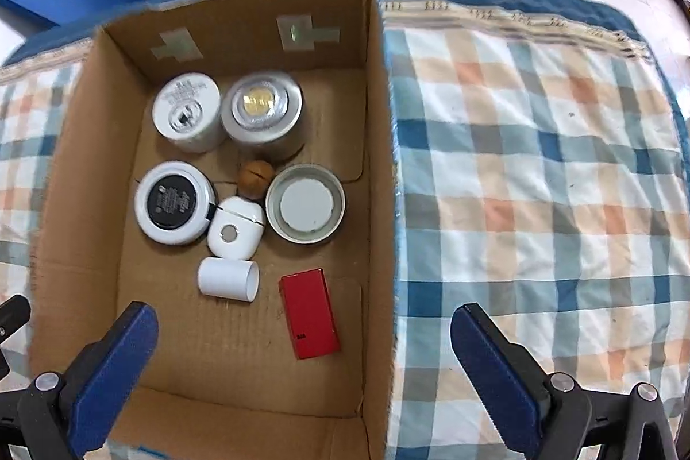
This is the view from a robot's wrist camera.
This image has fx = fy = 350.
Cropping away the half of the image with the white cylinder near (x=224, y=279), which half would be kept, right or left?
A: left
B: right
B

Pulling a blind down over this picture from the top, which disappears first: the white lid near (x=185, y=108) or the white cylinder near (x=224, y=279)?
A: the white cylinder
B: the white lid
B

